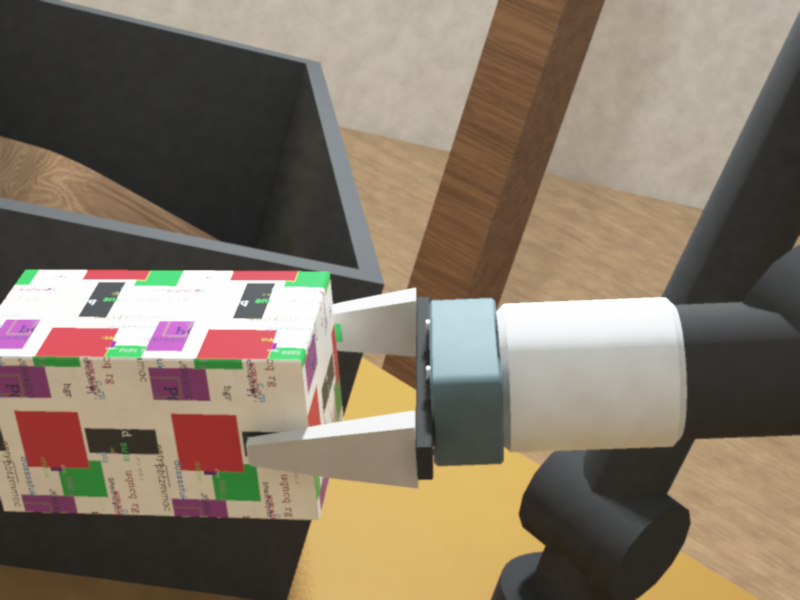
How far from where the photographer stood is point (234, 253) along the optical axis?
71.6 cm

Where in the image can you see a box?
(162, 390)

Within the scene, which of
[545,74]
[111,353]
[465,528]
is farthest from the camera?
[545,74]

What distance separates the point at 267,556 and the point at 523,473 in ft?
0.968

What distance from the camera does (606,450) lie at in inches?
31.55

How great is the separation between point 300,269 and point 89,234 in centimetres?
11.1

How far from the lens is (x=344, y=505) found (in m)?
0.937

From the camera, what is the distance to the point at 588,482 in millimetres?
810

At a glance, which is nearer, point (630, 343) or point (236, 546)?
point (630, 343)

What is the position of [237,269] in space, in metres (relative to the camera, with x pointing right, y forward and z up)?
(-0.086, 0.719, 0.016)

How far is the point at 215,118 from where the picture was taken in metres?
1.083

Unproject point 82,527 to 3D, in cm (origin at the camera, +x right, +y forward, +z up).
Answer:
(-18.1, 77.9, -13.0)

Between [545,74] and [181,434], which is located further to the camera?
[545,74]

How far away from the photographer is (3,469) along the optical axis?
539 millimetres

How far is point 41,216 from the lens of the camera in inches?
27.19

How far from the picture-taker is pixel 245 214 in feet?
3.688

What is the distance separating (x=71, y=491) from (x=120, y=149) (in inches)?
23.00

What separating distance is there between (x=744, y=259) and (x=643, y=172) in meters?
3.691
